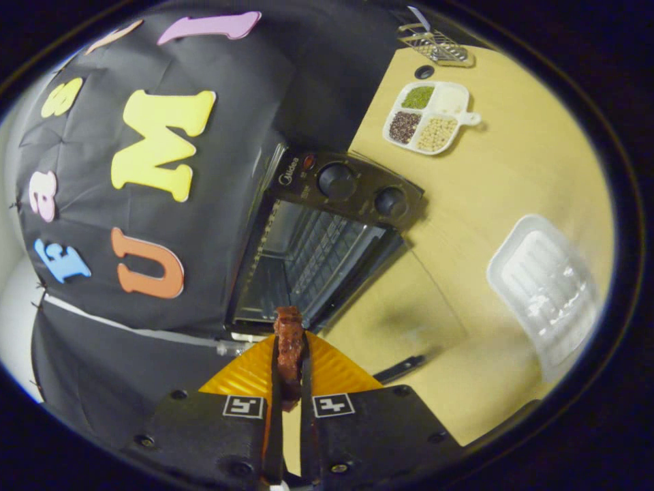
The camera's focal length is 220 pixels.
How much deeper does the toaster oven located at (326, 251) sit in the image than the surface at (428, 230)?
118 mm.

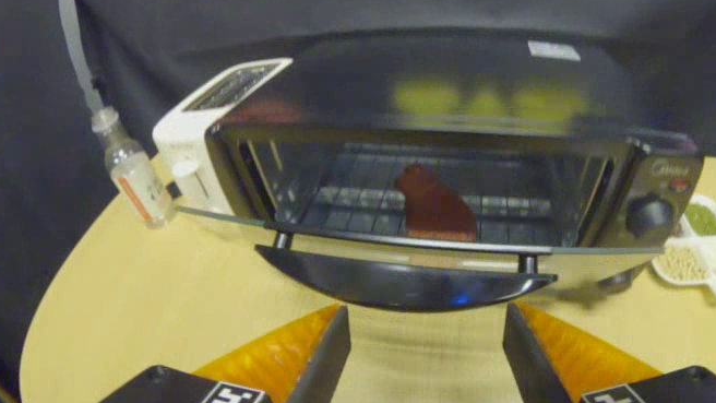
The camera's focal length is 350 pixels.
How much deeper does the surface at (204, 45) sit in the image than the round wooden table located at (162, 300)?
190 mm.

